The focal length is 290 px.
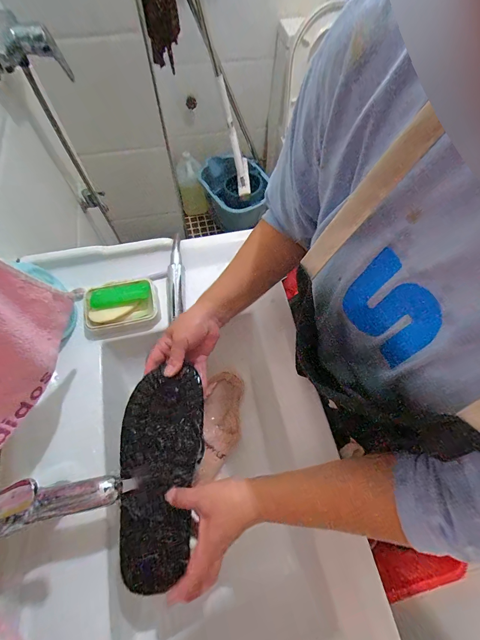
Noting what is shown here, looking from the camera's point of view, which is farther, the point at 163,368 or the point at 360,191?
the point at 163,368

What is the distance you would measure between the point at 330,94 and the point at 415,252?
0.131 m

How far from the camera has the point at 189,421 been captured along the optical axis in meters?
0.405

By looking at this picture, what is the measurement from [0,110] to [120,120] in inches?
17.70

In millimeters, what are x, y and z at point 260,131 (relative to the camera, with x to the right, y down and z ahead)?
(109, -1009, 1547)

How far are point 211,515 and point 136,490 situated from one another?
0.099 m

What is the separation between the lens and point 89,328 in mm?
493

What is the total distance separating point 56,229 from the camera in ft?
3.390

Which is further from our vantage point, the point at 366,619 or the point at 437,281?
the point at 366,619

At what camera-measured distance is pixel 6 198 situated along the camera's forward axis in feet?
2.802

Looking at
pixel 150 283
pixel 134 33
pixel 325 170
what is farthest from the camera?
pixel 134 33

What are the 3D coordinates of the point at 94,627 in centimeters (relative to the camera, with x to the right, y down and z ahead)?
(-18.1, 38.1, 35.9)

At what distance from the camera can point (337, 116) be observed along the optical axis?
0.696 feet

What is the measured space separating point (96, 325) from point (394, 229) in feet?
1.517

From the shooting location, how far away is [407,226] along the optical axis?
0.655ft

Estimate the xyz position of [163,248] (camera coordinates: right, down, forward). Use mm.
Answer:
(-150, -140, 566)

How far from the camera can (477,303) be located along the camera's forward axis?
0.181 m

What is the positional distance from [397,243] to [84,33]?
1.011 meters

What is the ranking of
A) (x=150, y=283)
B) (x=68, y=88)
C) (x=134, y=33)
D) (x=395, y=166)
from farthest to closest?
(x=134, y=33)
(x=68, y=88)
(x=150, y=283)
(x=395, y=166)

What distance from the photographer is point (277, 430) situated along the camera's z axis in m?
0.517

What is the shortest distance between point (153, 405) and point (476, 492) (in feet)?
1.140

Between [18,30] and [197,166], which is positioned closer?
[18,30]

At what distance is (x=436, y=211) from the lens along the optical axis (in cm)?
18.6
